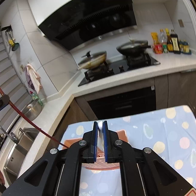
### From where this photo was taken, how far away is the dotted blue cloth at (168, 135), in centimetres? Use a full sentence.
Measured from the camera, the dotted blue cloth at (168, 135) is 25.2 centimetres away.

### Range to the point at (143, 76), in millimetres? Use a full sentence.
Measured from the camera, the point at (143, 76) is 578 millimetres away.

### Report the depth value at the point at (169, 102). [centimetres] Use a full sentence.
Relative to the camera, the point at (169, 102) sits at a depth of 65.1 centimetres.

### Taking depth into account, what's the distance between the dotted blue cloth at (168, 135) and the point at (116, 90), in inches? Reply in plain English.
Straight-line distance, the dotted blue cloth at (168, 135) to the point at (116, 90): 20.0 inches.

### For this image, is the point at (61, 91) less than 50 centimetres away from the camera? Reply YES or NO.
NO

